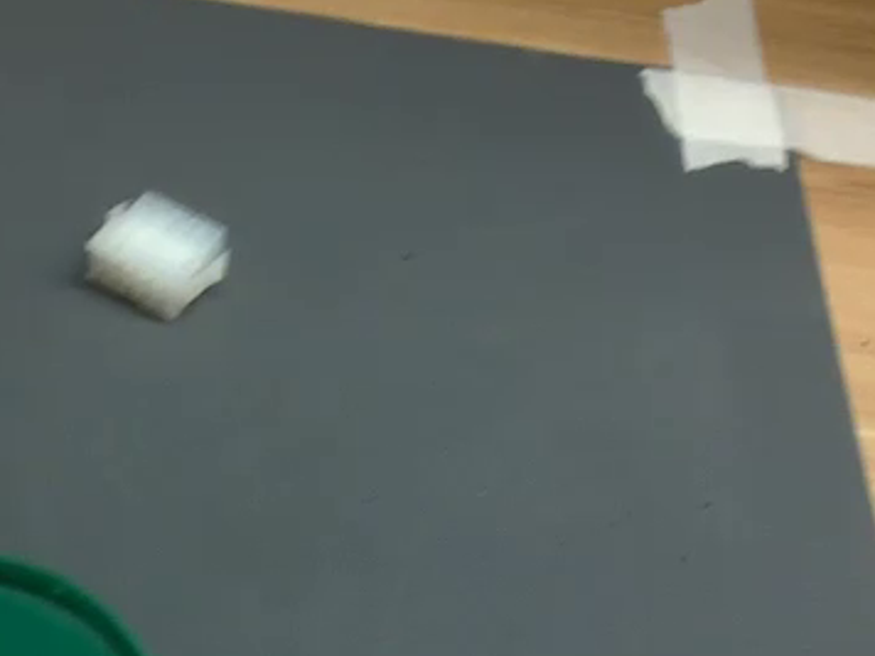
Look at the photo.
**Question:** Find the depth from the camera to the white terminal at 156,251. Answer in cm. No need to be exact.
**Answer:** ~35 centimeters.

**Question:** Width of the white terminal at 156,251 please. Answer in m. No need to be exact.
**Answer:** ~0.03 meters.

